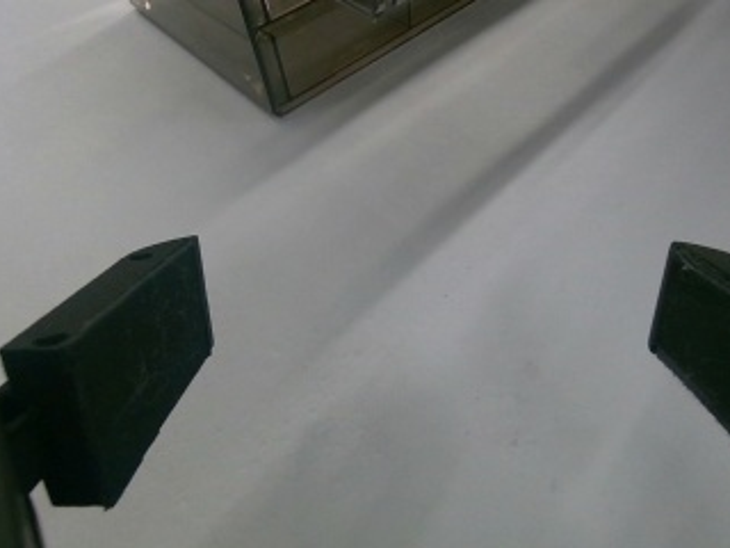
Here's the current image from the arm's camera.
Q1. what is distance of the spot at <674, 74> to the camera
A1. Looks like 208 mm.

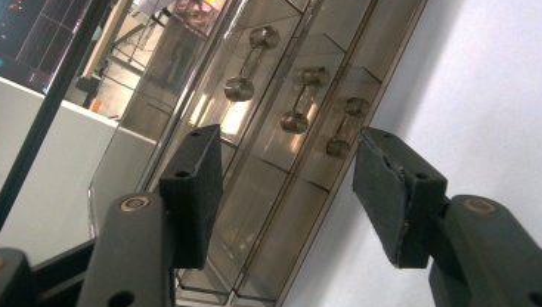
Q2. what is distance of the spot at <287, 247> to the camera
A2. Looks like 180 mm.

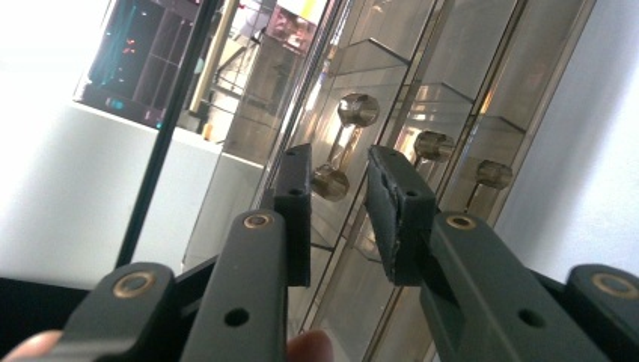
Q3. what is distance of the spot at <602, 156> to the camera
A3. Looks like 118 mm.

